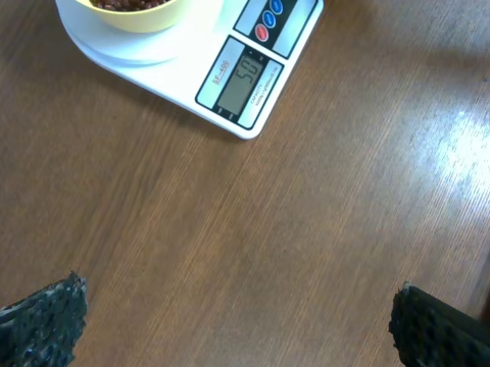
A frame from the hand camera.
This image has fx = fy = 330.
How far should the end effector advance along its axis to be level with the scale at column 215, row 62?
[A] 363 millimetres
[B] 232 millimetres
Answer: B
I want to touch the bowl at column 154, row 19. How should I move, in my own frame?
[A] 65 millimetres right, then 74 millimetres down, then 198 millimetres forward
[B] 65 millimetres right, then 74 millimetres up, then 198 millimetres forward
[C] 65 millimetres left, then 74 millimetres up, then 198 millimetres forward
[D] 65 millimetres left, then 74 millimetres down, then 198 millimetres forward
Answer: C
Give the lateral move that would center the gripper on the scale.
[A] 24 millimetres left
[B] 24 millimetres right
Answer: A
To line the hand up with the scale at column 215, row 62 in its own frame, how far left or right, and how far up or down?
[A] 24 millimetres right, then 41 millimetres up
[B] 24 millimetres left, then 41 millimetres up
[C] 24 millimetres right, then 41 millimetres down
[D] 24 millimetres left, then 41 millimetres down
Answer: B
